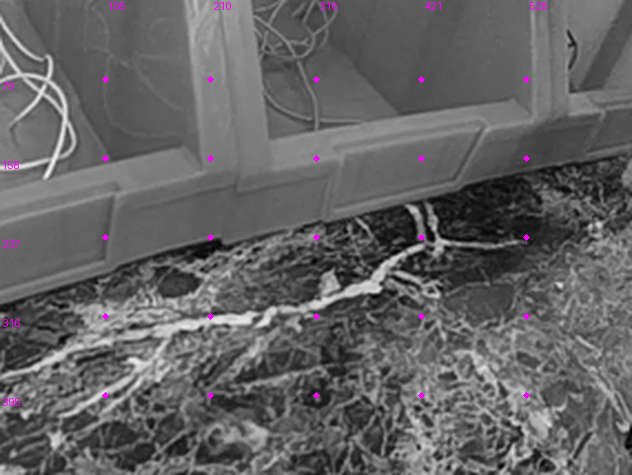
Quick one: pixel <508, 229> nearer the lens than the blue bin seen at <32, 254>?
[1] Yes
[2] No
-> [2]
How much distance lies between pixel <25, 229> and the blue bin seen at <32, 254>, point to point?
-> 0.010 m
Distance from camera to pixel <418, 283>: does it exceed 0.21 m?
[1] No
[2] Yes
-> [2]
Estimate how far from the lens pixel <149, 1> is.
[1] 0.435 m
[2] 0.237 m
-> [2]
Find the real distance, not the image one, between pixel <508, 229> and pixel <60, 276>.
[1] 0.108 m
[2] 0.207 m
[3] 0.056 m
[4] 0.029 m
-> [2]
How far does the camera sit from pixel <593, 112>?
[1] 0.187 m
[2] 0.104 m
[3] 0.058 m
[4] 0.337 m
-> [4]
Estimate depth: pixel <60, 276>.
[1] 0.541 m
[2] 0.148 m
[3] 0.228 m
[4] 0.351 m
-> [3]
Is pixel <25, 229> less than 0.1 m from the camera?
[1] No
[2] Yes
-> [1]
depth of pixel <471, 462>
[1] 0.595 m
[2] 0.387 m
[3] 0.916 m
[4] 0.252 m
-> [4]
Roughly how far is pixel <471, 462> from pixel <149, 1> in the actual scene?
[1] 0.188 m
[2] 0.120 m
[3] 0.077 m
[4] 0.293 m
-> [1]
